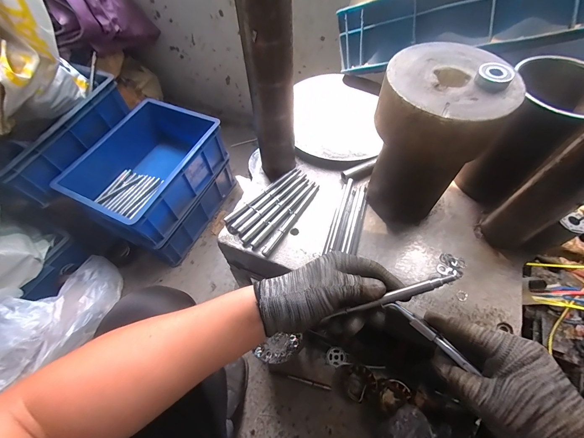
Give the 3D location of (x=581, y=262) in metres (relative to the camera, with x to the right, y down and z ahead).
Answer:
(0.540, 0.082, 0.527)

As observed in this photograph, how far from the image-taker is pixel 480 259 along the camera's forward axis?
1.427ft

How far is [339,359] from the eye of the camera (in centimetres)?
75.5

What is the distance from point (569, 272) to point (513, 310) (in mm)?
237

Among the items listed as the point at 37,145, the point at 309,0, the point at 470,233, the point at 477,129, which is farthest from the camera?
the point at 309,0

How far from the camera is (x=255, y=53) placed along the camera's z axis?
1.124ft

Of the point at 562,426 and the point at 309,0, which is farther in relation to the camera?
the point at 309,0

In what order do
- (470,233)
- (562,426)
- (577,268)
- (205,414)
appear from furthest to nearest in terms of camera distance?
(577,268), (470,233), (205,414), (562,426)

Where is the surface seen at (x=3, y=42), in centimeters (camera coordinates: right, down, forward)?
(-59.8, -36.7, 58.8)

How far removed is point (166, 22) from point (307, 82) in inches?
28.98

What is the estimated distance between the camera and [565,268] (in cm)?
52.5

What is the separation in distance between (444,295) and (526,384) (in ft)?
0.60

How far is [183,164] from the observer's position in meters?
0.76

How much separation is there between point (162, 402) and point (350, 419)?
1.894 ft

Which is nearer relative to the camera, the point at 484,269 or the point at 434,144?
the point at 434,144

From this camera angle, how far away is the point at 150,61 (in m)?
1.14

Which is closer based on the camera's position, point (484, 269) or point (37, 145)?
point (484, 269)

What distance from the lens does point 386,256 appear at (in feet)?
1.45

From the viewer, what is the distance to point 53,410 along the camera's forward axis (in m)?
0.25

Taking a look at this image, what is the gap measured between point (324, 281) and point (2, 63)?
74.7 cm

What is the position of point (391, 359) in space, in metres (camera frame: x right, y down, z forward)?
(0.262, 0.370, 0.743)

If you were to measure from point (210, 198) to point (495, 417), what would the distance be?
2.858 ft

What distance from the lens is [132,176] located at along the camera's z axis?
892 millimetres
